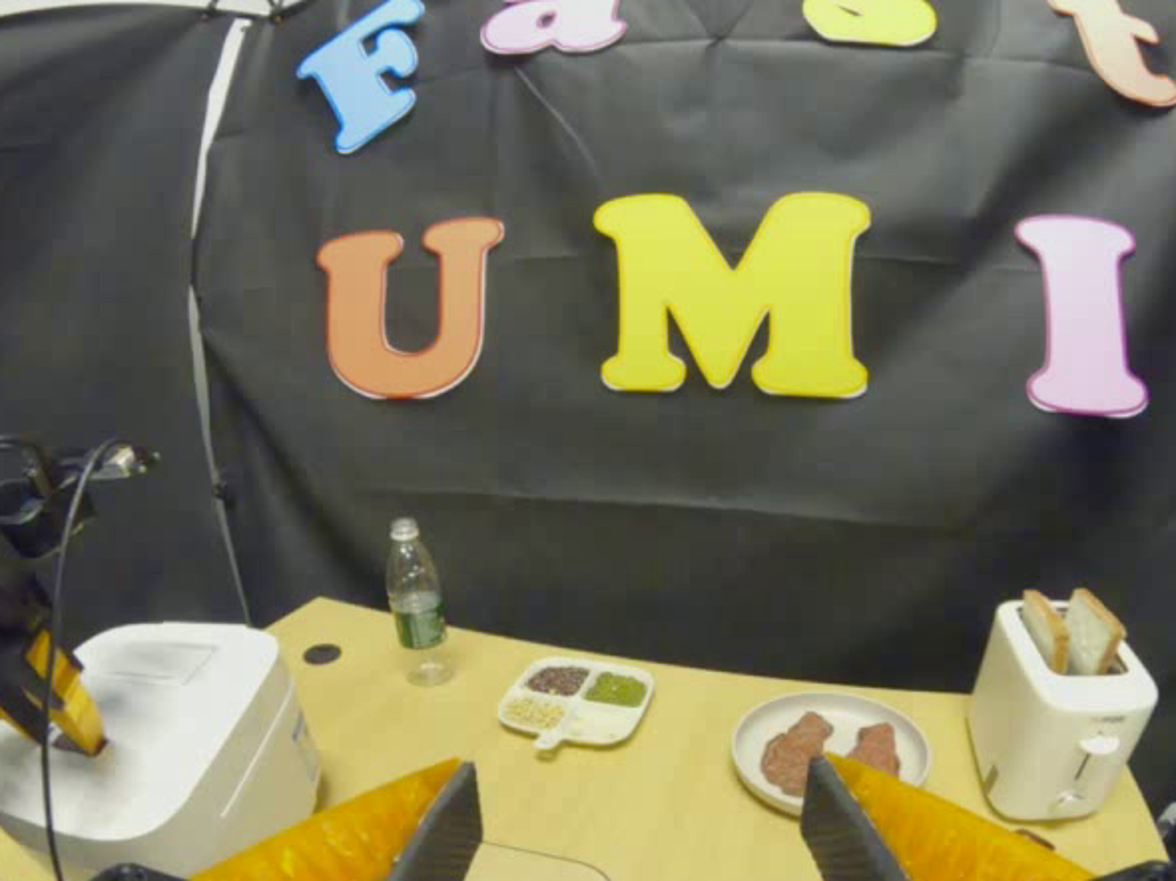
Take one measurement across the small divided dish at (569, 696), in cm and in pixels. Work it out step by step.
True span: about 17.5 cm
Edge pixels: (503, 696), (649, 703)
Span in the image = sqrt((649 - 503)^2 + (703 - 696)^2) = 146 px
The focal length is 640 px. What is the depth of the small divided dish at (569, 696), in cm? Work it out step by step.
Distance from the camera = focal length * true span / span in the image = 640 * 17.5 / 146 = 76.7 cm
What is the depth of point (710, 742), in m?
0.659
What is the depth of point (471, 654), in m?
0.859
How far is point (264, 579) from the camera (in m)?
1.152
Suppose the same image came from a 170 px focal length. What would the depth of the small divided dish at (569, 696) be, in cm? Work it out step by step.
Distance from the camera = focal length * true span / span in the image = 170 * 17.5 / 146 = 20.4 cm
